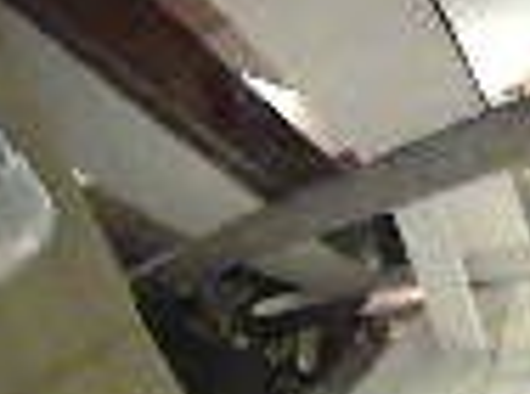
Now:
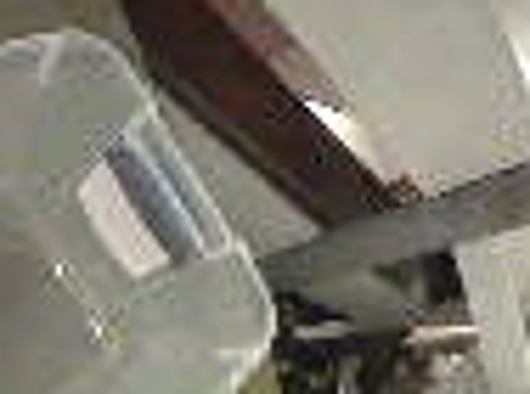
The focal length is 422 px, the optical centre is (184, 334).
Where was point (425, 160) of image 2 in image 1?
[367, 129]
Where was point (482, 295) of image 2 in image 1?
[424, 255]
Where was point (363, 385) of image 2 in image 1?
[324, 355]
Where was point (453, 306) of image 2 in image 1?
[404, 271]
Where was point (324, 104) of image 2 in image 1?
[265, 80]
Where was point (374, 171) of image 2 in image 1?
[318, 143]
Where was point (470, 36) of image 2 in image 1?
[399, 2]
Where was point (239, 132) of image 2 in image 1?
[176, 109]
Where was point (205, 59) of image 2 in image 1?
[139, 40]
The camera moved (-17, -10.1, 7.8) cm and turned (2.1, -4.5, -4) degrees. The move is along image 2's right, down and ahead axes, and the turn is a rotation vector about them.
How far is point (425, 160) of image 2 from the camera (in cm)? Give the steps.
Match in image 1: (367, 129)
Lens distortion: too large to triangulate
Depth by eye ≈ 379.7 cm
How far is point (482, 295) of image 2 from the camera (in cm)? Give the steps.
Match in image 1: (424, 255)
Lens distortion: too large to triangulate
Depth by eye ≈ 415.7 cm
